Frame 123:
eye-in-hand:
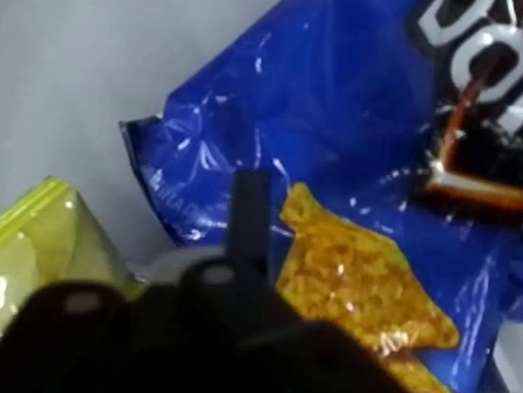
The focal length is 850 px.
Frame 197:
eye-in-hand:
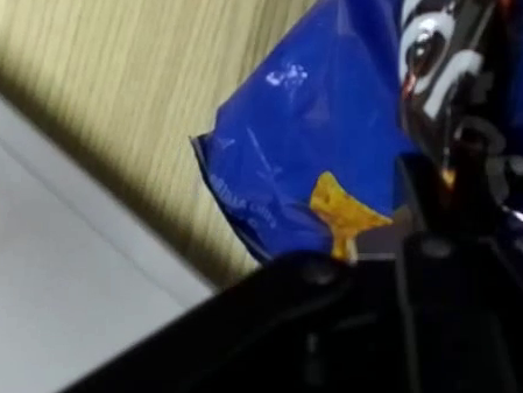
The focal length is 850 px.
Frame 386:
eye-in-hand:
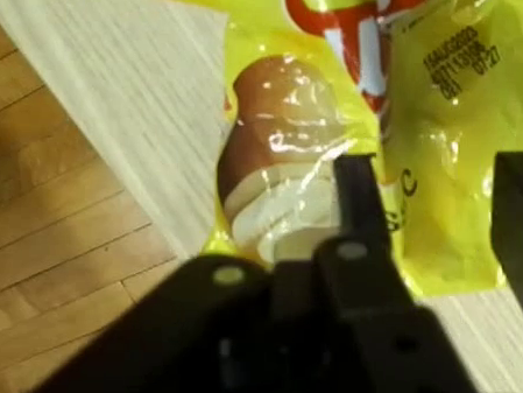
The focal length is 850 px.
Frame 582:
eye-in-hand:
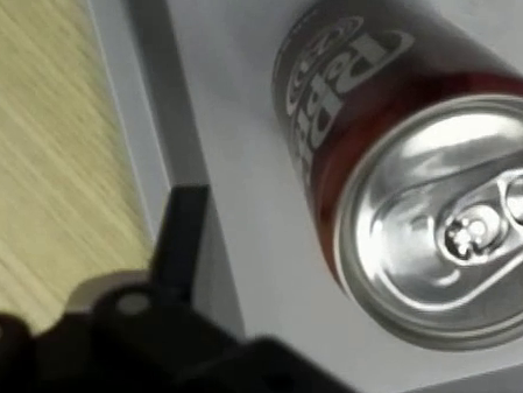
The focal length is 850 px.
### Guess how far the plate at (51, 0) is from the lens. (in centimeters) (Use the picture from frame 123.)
24.2 cm

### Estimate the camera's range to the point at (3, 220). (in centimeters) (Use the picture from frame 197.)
31.7 cm

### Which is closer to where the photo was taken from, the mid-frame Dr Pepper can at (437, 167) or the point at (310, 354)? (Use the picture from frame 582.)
the mid-frame Dr Pepper can at (437, 167)

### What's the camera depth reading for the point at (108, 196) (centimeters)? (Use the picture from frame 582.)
26.9 cm

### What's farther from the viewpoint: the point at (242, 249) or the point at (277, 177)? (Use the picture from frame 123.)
the point at (277, 177)

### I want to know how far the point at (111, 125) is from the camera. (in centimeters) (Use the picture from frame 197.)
30.3 cm

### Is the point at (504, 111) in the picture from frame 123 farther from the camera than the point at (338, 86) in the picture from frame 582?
no

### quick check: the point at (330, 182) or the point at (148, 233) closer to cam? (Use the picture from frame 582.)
the point at (330, 182)

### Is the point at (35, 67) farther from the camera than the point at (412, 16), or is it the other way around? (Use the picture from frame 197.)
the point at (35, 67)

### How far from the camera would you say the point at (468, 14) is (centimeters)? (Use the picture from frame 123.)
15.6 cm

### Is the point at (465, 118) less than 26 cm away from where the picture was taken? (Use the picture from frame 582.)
yes

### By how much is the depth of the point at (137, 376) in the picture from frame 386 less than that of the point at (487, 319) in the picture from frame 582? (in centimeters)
7.1 cm

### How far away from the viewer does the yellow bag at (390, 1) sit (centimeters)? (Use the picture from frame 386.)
17.0 cm

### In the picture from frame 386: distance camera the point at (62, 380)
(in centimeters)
10.3 cm

